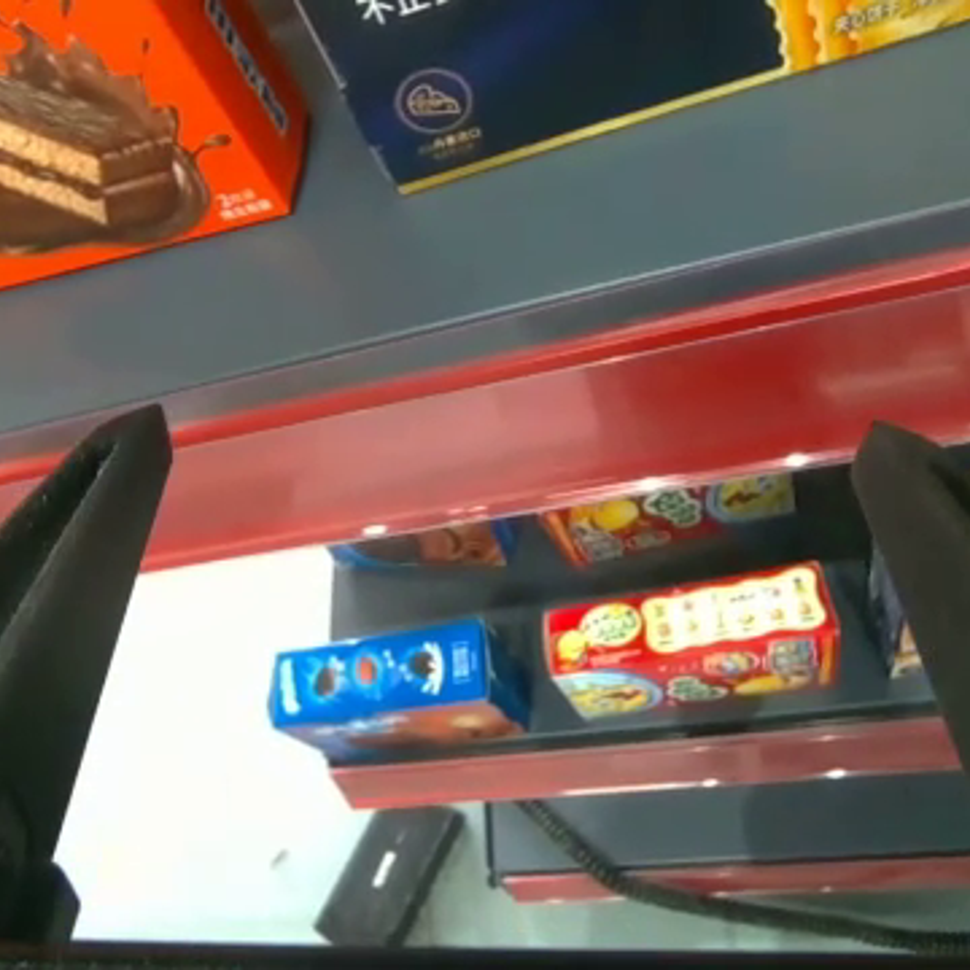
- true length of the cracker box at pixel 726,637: 0.149 m
